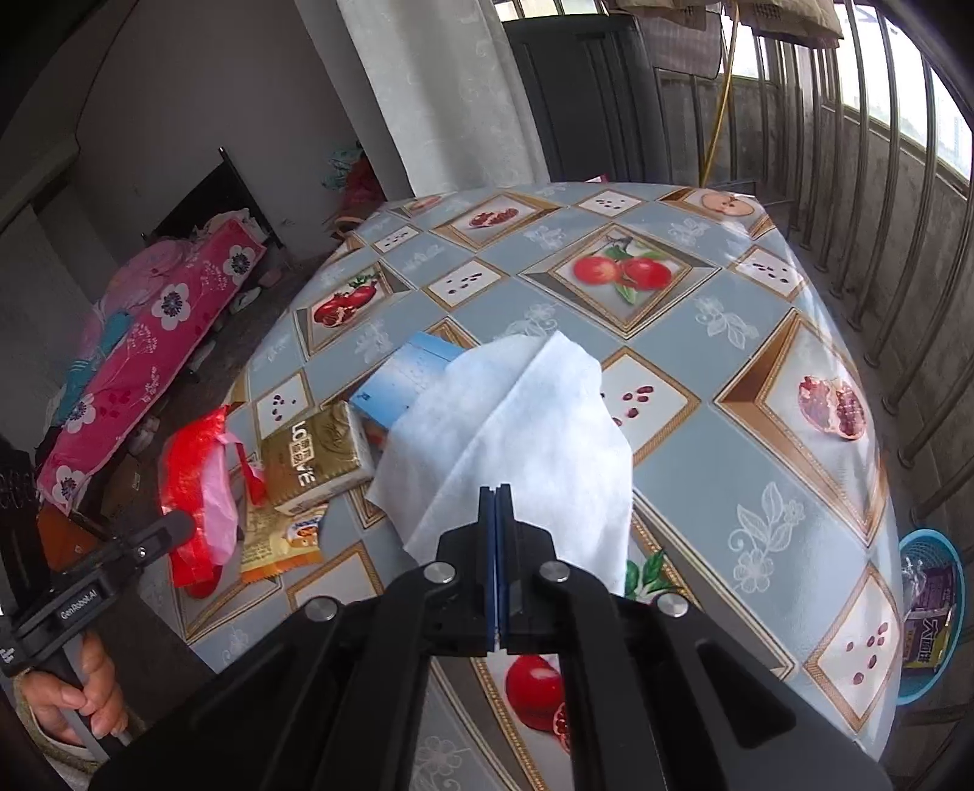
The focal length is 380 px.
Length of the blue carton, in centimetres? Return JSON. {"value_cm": 7.0}
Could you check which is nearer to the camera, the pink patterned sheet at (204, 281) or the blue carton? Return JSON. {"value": "blue carton"}
